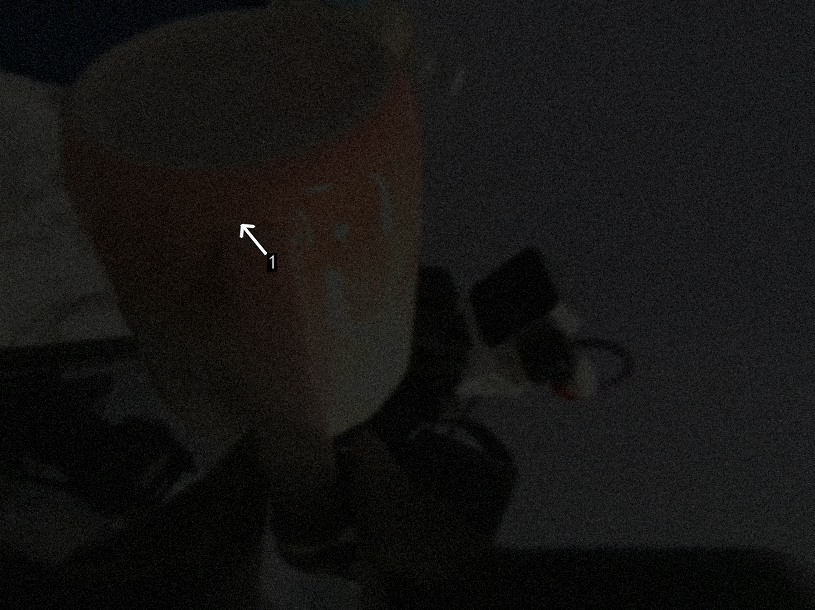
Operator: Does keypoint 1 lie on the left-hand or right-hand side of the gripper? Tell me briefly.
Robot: Left, as far as I can tell.
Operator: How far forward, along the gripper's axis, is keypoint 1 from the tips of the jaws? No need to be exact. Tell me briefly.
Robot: Roughly 13 millimeters ahead of the tips.
